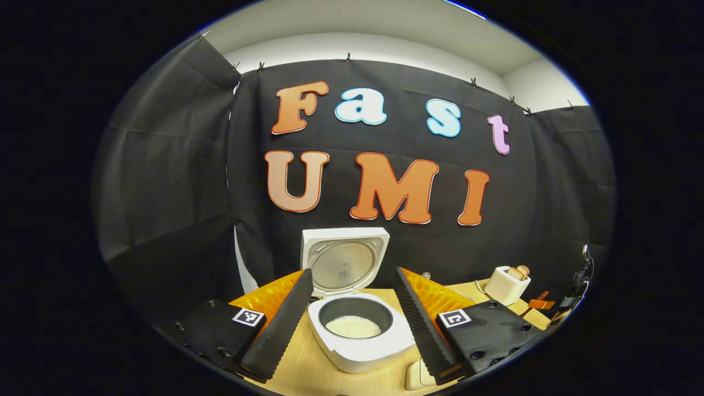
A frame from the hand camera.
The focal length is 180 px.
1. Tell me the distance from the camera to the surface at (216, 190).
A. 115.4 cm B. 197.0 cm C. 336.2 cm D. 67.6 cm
D
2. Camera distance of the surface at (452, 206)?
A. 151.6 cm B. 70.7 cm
B
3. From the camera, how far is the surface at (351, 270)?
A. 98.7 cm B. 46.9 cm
B
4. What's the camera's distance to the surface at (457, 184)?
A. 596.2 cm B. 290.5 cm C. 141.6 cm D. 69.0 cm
D
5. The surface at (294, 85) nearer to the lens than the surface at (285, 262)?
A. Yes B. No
A
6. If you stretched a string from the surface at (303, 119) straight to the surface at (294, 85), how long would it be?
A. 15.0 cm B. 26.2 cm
B
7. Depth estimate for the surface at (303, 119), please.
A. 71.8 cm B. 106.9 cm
A
